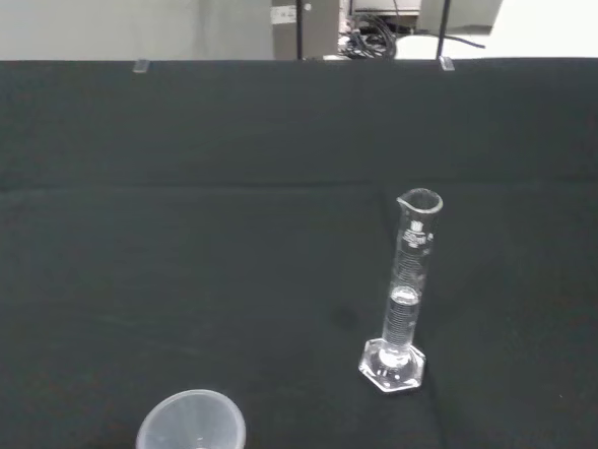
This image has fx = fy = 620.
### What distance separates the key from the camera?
key not found

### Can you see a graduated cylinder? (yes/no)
yes

